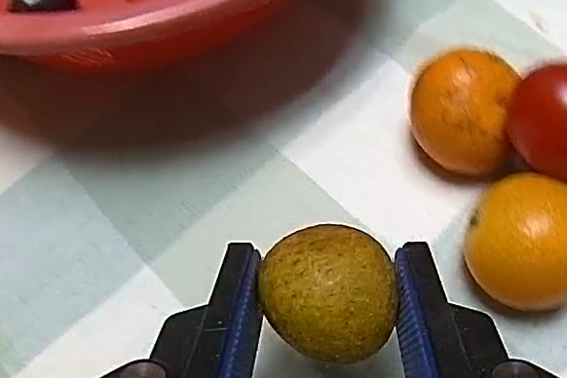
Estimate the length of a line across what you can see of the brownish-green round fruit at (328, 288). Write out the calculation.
Actual size ≈ 2.7 cm
Edges: (328, 223), (328, 362)
Size in the image = 362 - 223 = 139 px
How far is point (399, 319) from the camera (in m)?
0.110
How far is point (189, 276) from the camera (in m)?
0.159
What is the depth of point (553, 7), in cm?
22.8
